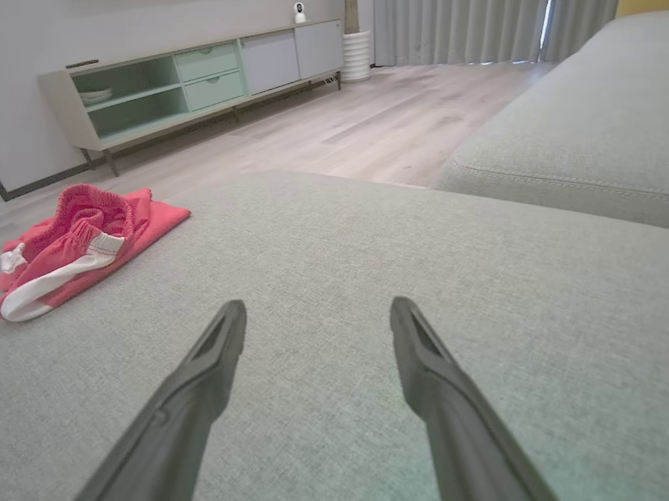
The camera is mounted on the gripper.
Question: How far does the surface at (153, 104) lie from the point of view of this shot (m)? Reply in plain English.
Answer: From where the picture was taken, the surface at (153, 104) is about 1.96 m away.

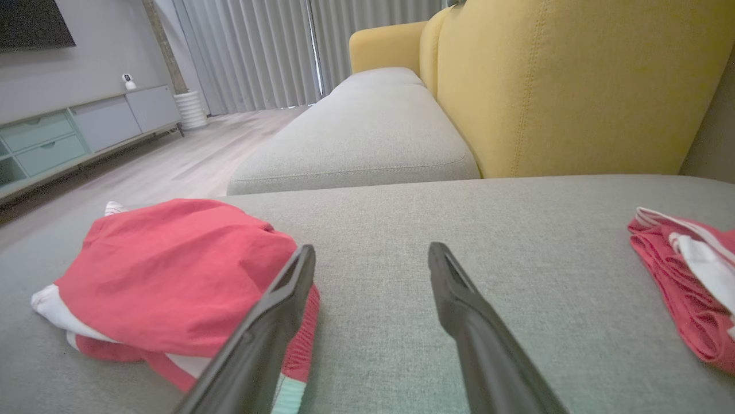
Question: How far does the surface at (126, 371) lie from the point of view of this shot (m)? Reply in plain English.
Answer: From where the picture was taken, the surface at (126, 371) is about 0.18 m away.

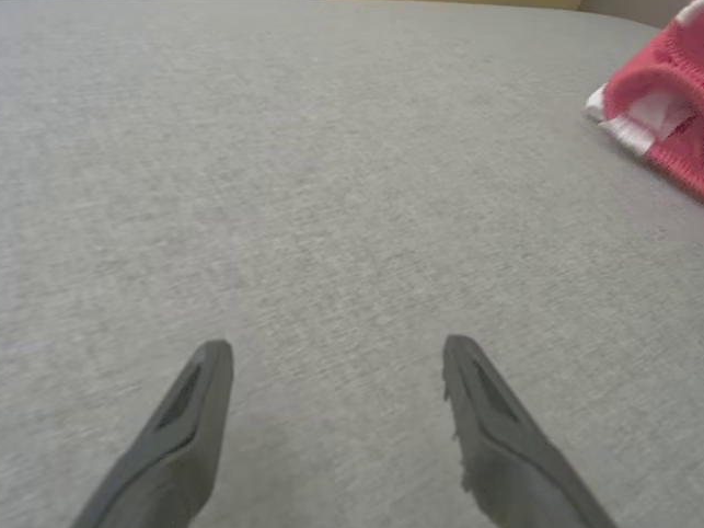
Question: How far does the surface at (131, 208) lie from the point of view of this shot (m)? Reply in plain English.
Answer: From where the picture was taken, the surface at (131, 208) is about 0.14 m away.

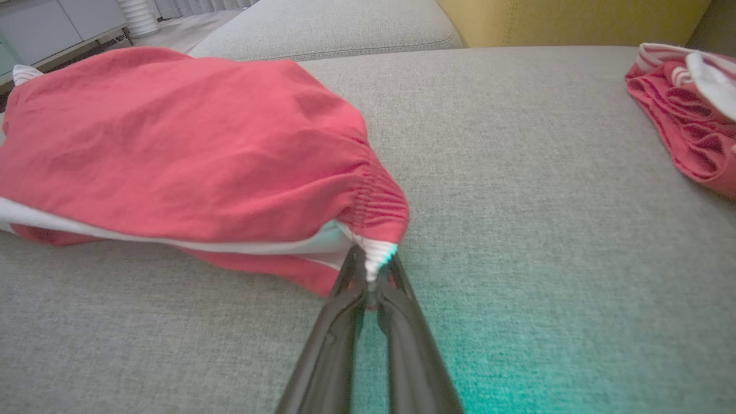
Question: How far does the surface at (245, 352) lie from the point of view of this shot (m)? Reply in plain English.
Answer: From where the picture was taken, the surface at (245, 352) is about 0.10 m away.

